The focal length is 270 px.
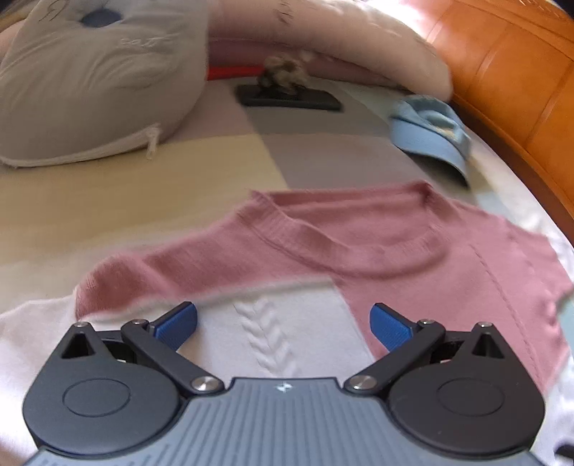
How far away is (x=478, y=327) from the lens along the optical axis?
0.266ft

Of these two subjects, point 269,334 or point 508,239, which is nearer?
point 269,334

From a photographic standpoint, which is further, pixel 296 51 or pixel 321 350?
pixel 296 51

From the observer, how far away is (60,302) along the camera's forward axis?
0.399 feet

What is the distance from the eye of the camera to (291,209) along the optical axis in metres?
0.20

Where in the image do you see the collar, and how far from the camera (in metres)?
(358, 244), 0.198 metres

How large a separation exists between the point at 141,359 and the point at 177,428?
41 mm

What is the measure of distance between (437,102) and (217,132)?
0.44 meters

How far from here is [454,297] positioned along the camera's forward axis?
0.614 ft

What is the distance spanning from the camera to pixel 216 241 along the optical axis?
17.3 centimetres

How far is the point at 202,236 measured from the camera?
0.567ft

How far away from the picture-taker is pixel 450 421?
0.04 m

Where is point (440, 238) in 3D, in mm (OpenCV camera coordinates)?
(150, -3, 225)

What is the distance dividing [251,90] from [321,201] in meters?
0.25

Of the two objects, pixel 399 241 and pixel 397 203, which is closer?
pixel 399 241

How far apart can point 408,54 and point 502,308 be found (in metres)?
0.62

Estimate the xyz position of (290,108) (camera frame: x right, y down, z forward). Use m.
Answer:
(0.010, -0.191, 0.351)

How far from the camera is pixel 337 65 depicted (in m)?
0.50
